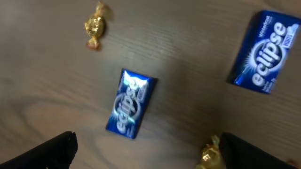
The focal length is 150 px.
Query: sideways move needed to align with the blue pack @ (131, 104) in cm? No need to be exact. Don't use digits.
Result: Left: two centimetres.
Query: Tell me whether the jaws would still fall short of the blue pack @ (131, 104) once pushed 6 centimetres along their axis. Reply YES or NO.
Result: YES.
